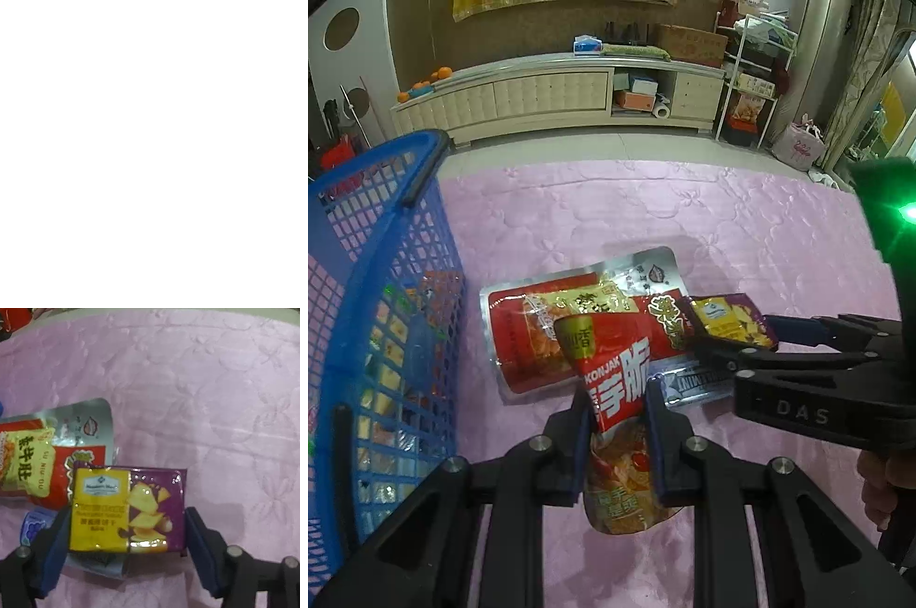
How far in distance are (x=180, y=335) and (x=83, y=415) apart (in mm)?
146

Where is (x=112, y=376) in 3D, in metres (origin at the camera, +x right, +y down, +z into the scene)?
(-0.035, -0.079, 0.192)

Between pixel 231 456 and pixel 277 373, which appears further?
pixel 277 373

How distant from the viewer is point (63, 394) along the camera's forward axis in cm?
19.6

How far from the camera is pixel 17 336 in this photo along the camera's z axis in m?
0.30

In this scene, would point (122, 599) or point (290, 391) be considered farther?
point (290, 391)

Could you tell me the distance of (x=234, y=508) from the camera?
0.420 ft

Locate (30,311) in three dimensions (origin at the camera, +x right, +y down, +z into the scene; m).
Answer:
(-1.021, -1.317, 1.299)

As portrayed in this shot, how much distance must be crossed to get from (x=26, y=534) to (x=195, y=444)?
0.452ft

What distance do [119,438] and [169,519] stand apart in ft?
0.27

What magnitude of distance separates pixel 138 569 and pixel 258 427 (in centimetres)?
13.4

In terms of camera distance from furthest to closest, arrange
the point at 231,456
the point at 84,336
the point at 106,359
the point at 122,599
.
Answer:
the point at 84,336, the point at 106,359, the point at 231,456, the point at 122,599

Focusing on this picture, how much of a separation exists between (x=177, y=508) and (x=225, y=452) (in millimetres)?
60

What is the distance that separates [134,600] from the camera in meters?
0.11

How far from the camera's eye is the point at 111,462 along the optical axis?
135 millimetres

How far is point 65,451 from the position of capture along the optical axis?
13.8 cm

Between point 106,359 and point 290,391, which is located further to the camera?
point 106,359

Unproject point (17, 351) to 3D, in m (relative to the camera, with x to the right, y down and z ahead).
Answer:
(-0.220, -0.183, 0.269)

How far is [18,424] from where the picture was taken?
0.504 feet

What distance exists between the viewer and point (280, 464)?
0.13 m

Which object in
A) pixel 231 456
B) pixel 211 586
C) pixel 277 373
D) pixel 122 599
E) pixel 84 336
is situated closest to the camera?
pixel 211 586

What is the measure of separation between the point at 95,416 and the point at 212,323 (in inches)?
7.35

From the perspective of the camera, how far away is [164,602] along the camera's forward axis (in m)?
0.11
